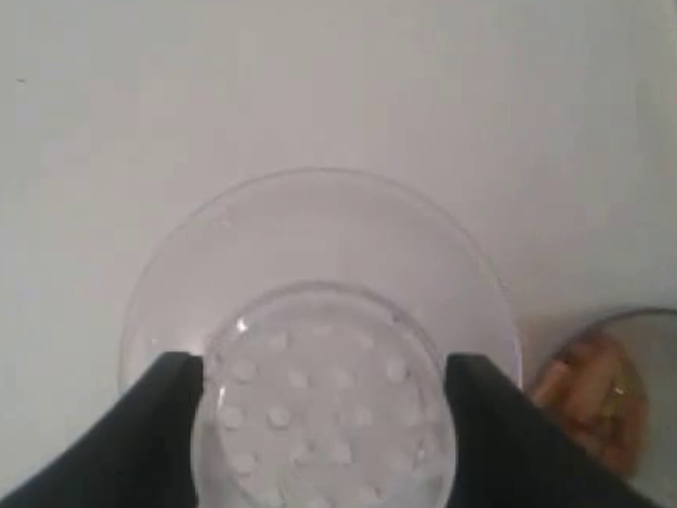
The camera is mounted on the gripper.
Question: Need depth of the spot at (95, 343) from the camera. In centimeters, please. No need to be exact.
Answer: Approximately 36 centimeters.

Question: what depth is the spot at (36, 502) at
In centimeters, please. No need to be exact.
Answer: 8 centimeters from the camera.

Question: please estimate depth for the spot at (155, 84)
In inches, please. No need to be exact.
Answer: 15 inches, roughly.

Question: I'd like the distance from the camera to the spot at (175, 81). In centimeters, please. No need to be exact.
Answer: Its depth is about 37 centimeters.

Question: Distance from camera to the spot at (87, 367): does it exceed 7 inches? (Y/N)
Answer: Y

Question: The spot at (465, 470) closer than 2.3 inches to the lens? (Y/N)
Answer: N

